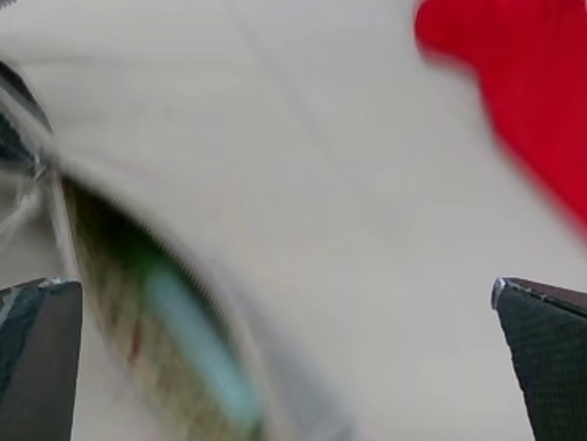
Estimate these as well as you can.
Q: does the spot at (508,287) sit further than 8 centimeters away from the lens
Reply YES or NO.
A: YES
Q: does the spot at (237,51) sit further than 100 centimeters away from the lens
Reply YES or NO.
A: NO
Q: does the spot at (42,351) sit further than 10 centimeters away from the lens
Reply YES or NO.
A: NO
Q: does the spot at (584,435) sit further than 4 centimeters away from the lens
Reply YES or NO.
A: YES
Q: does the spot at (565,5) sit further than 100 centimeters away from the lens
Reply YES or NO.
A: NO
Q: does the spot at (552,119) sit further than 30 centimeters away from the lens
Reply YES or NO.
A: YES
